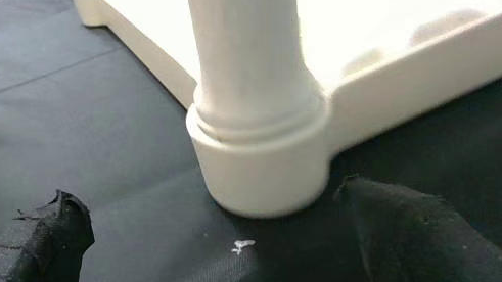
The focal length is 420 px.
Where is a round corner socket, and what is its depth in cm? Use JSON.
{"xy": [268, 178], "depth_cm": 15.1}
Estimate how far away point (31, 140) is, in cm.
26.0
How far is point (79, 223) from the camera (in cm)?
9.9
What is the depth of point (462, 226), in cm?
7.1
